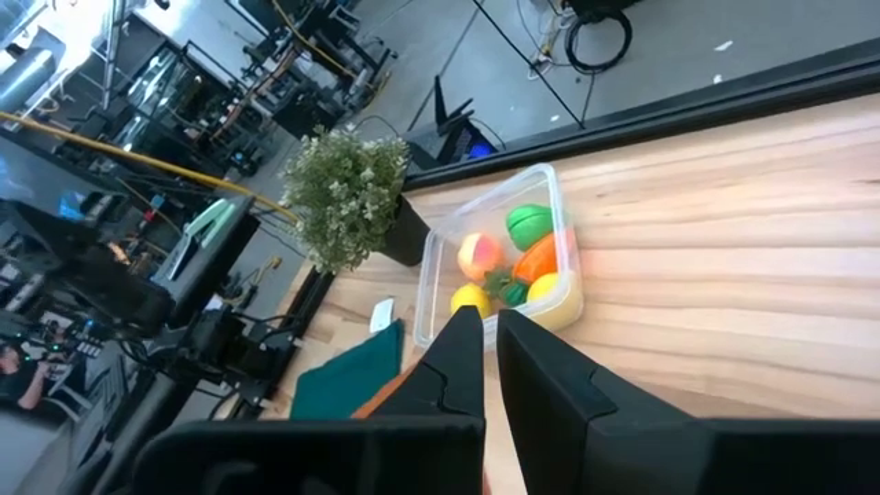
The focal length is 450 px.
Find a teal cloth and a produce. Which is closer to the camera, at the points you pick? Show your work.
Teal cloth: at (337, 385), depth ≈ 60.4 cm
Produce: at (530, 219), depth ≈ 45.2 cm
Comparison: 45.2 < 60.4
Answer: produce
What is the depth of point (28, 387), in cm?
348.6
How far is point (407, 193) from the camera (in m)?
0.80
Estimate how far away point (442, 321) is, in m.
0.46
